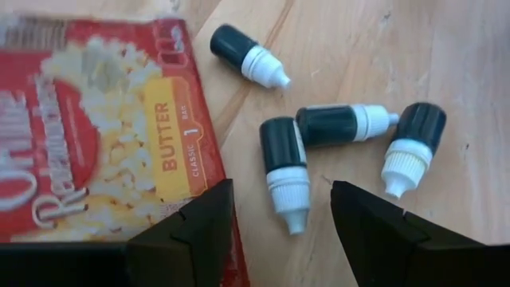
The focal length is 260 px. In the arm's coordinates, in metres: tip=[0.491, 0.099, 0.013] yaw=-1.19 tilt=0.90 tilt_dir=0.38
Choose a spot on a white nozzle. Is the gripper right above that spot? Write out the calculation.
White nozzle: pixel (409, 155)
Spot straight below the gripper: (281, 188)
Offset right in the picture ≈ 0.050 m
Offset up in the picture ≈ 0.008 m
Picture right, in the arm's axes = (cos(yaw), sin(yaw)) = (cos(-1.19), sin(-1.19)) = (0.372, -0.928)
Picture up, in the arm's axes = (-sin(yaw), cos(yaw)) = (0.928, 0.372)
Move = offset right × picture right + offset up × picture up = 0.050 × (0.372, -0.928) + 0.008 × (0.928, 0.372) = (0.026, -0.043) m
New position = tip + move = (0.491, 0.099) + (0.026, -0.043) = (0.517, 0.056) m
Length of the move = √(0.026² + (-0.043)²) = 0.050 m
Lined up (within 0.02 m)? 0.050 ≥ 0.02, so no
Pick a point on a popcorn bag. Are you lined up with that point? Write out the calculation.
Popcorn bag: pixel (110, 159)
Spot straight below the gripper: (281, 188)
Offset right in the picture ≈ -0.066 m
Offset up in the picture ≈ 0.004 m
Picture right, in the arm's axes = (cos(yaw), sin(yaw)) = (cos(-1.19), sin(-1.19)) = (0.372, -0.928)
Picture up, in the arm's axes = (-sin(yaw), cos(yaw)) = (0.928, 0.372)
Move = offset right × picture right + offset up × picture up = -0.066 × (0.372, -0.928) + 0.004 × (0.928, 0.372) = (-0.021, 0.063) m
New position = tip + move = (0.491, 0.099) + (-0.021, 0.063) = (0.470, 0.162) m
Length of the move = √((-0.021)² + 0.063²) = 0.066 m
Lined up (within 0.02 m)? 0.066 ≥ 0.02, so no
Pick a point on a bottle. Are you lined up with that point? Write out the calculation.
Bottle: pixel (234, 47)
Spot straight below the gripper: (281, 188)
Offset right in the picture ≈ -0.022 m
Offset up in the picture ≈ 0.066 m
Picture right, in the arm's axes = (cos(yaw), sin(yaw)) = (cos(-1.19), sin(-1.19)) = (0.372, -0.928)
Picture up, in the arm's axes = (-sin(yaw), cos(yaw)) = (0.928, 0.372)
Move = offset right × picture right + offset up × picture up = -0.022 × (0.372, -0.928) + 0.066 × (0.928, 0.372) = (0.053, 0.045) m
New position = tip + move = (0.491, 0.099) + (0.053, 0.045) = (0.544, 0.144) m
Length of the move = √(0.053² + 0.045²) = 0.070 m
Lined up (within 0.02 m)? 0.070 ≥ 0.02, so no
